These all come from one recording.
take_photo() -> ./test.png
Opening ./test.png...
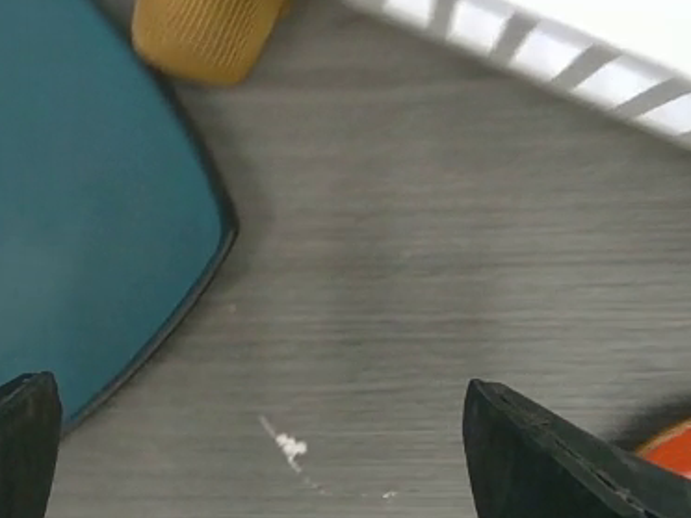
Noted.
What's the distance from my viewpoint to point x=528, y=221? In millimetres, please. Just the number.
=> 279
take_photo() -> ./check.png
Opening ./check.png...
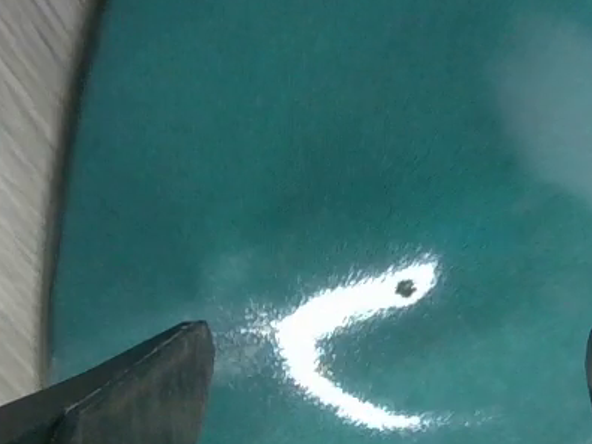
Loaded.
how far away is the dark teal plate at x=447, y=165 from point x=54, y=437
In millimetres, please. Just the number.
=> 112
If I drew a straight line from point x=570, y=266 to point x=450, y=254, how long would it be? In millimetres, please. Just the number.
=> 38
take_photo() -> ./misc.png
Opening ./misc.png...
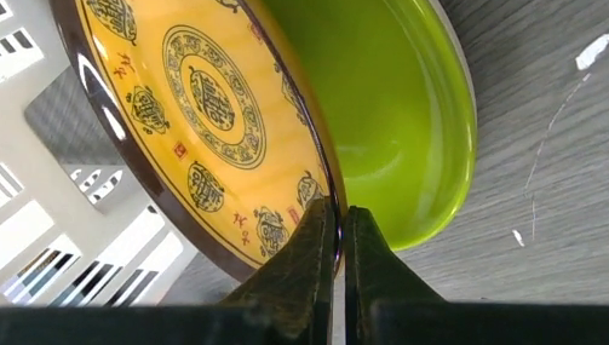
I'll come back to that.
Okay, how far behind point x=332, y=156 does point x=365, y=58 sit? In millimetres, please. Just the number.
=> 33
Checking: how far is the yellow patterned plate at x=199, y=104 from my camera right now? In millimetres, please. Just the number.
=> 202
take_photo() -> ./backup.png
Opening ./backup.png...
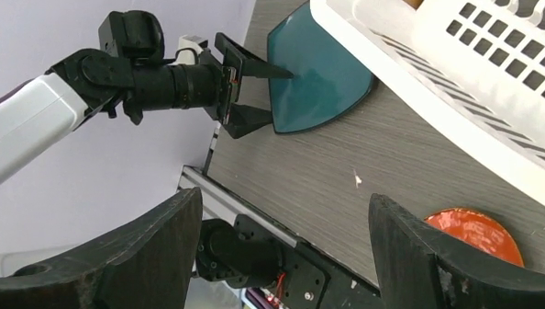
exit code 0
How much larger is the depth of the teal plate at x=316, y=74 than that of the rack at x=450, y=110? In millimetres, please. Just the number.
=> 286
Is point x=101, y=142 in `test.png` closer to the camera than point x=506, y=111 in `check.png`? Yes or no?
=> No.
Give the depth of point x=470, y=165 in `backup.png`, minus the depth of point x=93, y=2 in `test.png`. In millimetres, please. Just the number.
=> 102
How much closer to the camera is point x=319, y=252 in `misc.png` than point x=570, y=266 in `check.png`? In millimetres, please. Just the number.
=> 75
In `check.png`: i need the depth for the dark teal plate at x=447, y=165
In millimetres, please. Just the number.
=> 165
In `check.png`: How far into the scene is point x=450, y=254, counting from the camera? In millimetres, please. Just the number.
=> 174
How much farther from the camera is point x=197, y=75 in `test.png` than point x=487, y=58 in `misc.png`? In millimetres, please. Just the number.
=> 106
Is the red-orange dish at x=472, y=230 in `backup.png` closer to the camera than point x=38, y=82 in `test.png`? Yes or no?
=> No.
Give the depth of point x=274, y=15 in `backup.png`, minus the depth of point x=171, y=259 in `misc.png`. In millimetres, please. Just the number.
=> 351
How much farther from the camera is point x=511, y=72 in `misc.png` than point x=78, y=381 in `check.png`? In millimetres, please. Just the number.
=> 42
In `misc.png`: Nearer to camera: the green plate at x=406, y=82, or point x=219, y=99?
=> green plate at x=406, y=82
